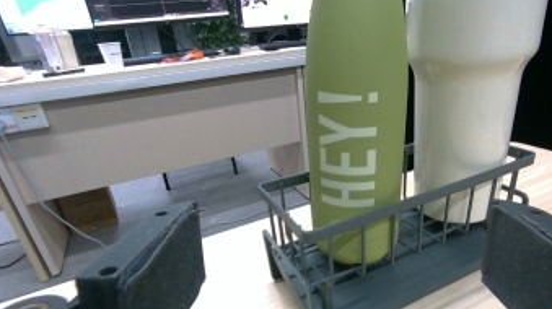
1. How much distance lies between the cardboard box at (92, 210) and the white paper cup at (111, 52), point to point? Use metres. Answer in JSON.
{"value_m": 0.816}
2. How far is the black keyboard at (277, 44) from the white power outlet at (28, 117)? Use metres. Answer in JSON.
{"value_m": 1.019}
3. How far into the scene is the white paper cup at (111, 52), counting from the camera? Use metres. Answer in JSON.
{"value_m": 1.287}
